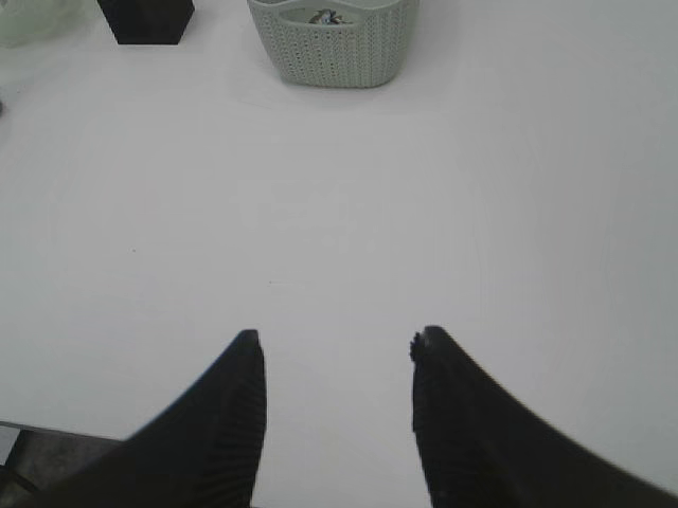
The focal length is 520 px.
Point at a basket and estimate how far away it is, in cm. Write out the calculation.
Position in the image: (334, 41)
Edges: (263, 44), (408, 44)
Size in pixels = 408 - 263 = 145 px
Actual size ≈ 13.4 cm
Depth = focal length · actual size / size in pixels = 520 · 13.4 / 145 = 48.1 cm
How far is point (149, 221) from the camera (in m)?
0.433
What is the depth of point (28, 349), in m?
0.374
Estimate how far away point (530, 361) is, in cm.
34.0
